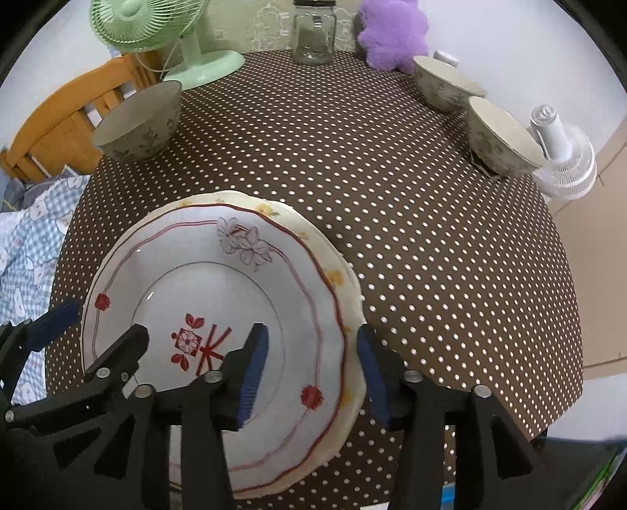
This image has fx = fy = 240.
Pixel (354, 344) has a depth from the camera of 117 mm.
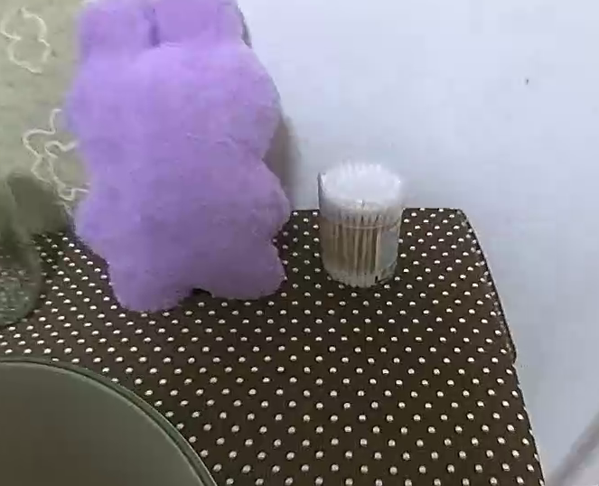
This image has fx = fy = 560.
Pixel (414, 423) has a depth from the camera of 298 mm.
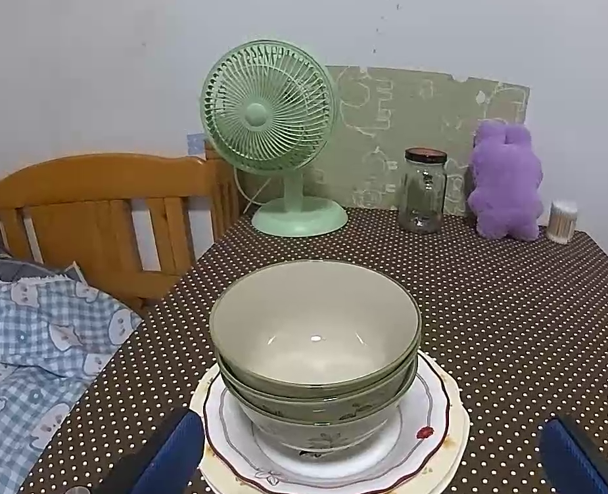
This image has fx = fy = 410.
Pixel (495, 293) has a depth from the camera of 479 mm.
